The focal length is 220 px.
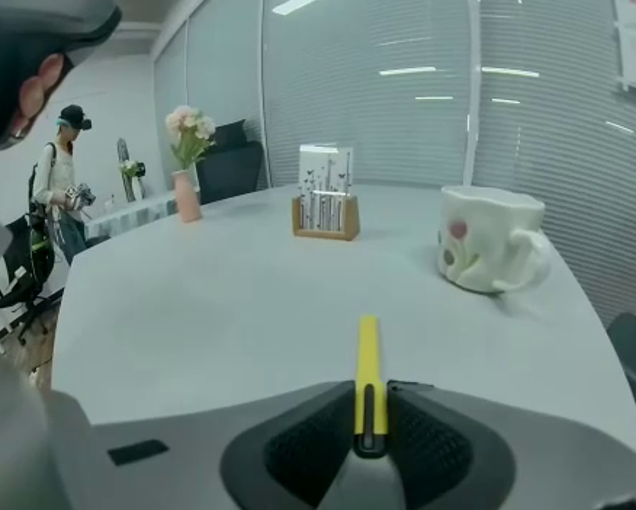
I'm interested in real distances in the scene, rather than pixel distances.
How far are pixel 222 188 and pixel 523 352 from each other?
1616 millimetres

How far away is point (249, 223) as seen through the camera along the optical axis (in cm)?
48.2

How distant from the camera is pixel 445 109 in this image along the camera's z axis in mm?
640

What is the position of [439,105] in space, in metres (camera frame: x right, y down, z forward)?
(0.415, -0.569, 0.647)

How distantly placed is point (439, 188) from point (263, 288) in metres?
0.81

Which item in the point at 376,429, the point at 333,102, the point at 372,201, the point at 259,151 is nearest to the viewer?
the point at 376,429

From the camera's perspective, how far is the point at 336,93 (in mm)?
893

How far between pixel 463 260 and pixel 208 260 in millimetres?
327

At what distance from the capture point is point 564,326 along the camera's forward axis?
103mm

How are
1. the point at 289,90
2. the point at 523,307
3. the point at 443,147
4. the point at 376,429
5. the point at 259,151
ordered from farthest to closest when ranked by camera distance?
the point at 259,151, the point at 289,90, the point at 443,147, the point at 523,307, the point at 376,429

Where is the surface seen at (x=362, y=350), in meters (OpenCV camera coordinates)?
(0.025, 0.058, 0.123)

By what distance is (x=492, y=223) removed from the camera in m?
0.13

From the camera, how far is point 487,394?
84 mm

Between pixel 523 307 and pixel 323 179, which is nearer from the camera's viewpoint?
pixel 523 307

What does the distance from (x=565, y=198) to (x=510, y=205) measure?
787 millimetres

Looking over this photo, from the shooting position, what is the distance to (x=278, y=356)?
0.14 meters

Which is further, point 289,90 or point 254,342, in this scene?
point 289,90

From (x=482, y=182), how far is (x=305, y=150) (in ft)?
2.27

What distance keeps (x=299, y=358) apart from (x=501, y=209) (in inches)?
7.19

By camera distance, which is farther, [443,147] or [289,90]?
[289,90]

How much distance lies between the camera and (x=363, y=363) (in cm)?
11.7

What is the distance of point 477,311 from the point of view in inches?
5.75

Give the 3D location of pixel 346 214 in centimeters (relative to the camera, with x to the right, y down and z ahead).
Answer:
(4.1, -6.1, 32.5)
